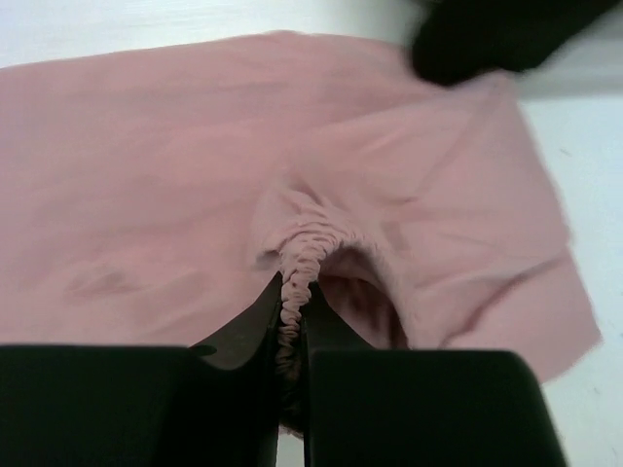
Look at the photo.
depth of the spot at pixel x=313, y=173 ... 252 mm
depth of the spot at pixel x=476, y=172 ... 275 mm
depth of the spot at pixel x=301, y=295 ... 116 mm
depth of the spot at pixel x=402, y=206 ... 264 mm
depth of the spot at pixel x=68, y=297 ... 262 mm
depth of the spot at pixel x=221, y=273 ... 256 mm
